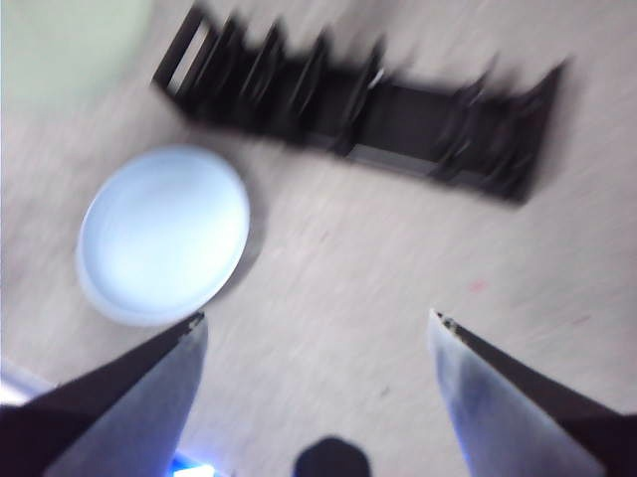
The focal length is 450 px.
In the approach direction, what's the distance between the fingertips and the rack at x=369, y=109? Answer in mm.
411 mm.

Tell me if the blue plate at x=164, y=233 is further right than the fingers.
No.

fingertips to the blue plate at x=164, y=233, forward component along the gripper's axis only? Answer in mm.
374 mm.

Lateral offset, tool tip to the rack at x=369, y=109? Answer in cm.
4.8 cm to the right.

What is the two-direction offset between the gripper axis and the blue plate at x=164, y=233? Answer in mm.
184 mm to the left / 109 mm down.

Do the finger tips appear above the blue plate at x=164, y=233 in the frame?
No.

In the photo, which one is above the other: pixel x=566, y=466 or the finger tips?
The finger tips.

